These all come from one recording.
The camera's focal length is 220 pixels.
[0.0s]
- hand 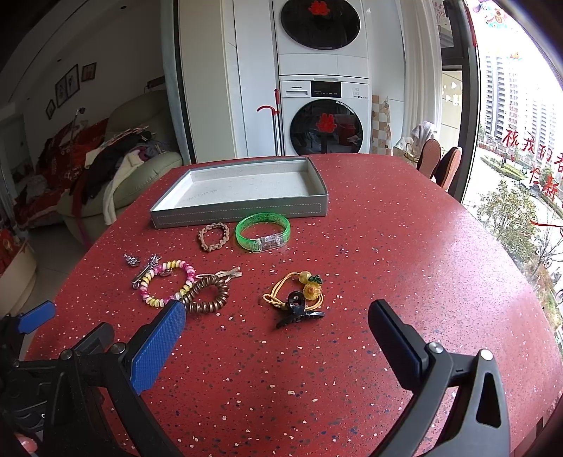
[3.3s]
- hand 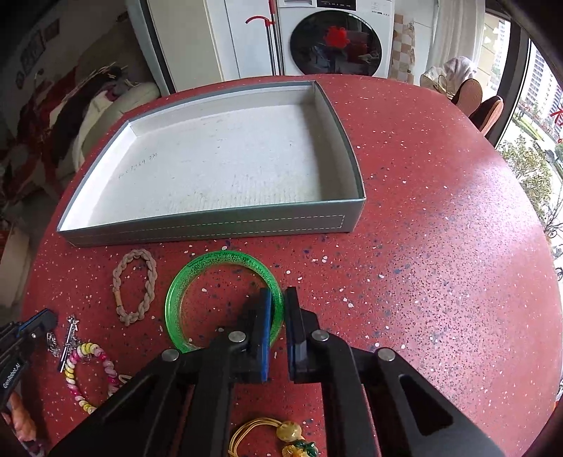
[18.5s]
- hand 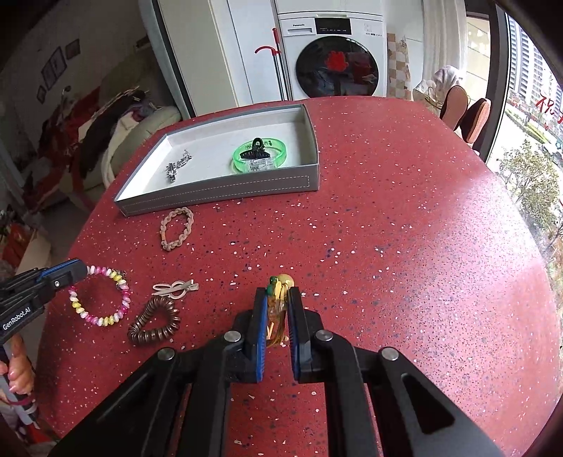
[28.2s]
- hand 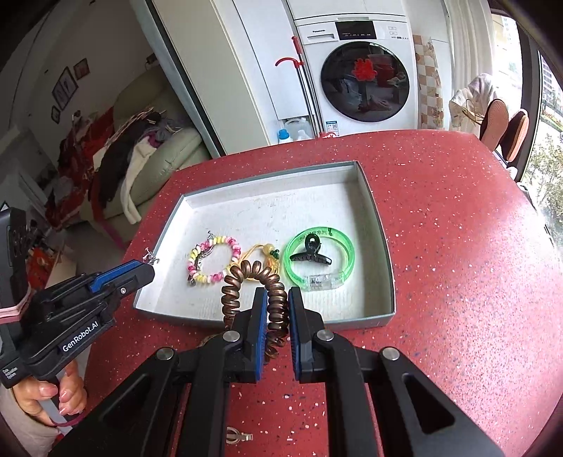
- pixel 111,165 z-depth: 849 mm
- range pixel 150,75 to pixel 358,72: 1347 mm
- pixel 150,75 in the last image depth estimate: 987 mm
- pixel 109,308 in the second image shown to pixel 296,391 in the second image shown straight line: 156 mm
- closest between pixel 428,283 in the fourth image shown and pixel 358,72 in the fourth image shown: Pixel 428,283 in the fourth image shown
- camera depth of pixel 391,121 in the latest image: 984 mm
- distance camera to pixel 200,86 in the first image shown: 910 mm
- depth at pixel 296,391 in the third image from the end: 101 mm
